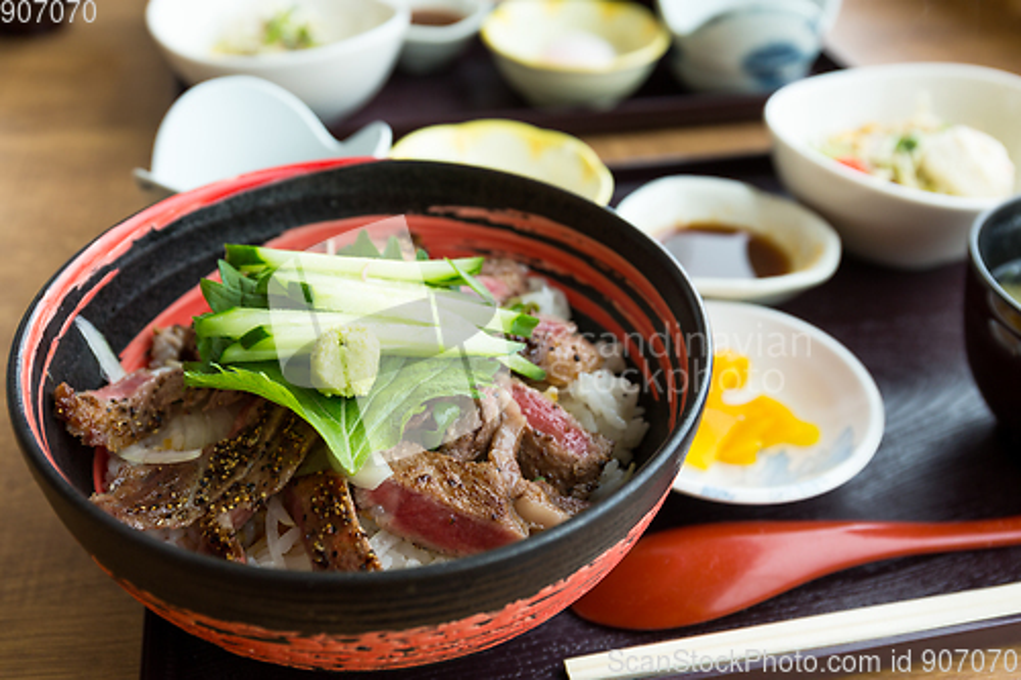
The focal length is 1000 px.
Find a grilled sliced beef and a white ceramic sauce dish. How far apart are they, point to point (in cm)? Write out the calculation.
Grilled sliced beef: pixel (211, 474), depth ≈ 24.6 cm
White ceramic sauce dish: pixel (746, 215), depth ≈ 41.0 cm
Difference across the image ≈ 19.0 cm
Depth difference = 41.0 − 24.6 = 16.4 cm
Distance = √(difference across the image² + depth difference²) = √(19.0² + 16.4²) = 25.1 cm
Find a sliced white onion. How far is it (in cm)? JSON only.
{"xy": [101, 350], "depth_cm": 27.5}
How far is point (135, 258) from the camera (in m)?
0.279
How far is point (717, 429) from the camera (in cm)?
31.4
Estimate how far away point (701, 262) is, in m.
0.392
